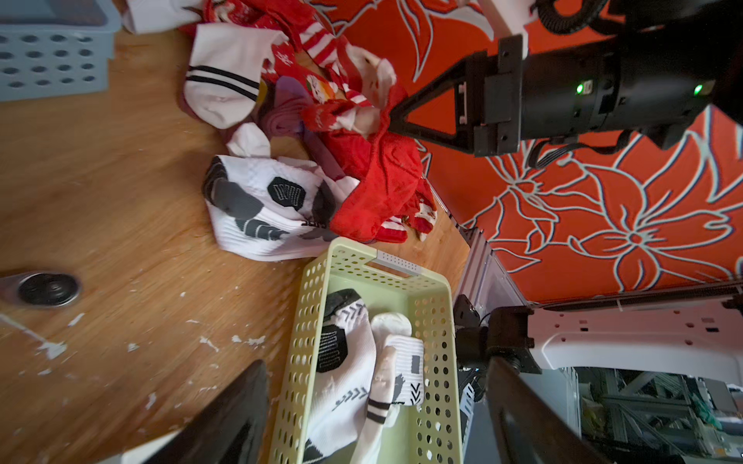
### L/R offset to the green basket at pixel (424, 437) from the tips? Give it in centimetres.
The left/right gap between the gripper fingers and the green basket at pixel (424, 437) measures 6.3 centimetres to the right.

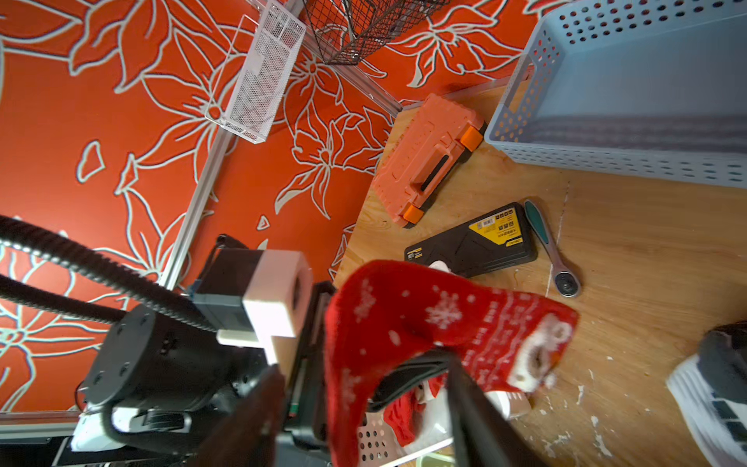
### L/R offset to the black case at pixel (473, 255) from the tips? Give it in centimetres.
The left/right gap between the gripper fingers and the black case at pixel (473, 255) measures 18.2 centimetres to the right.

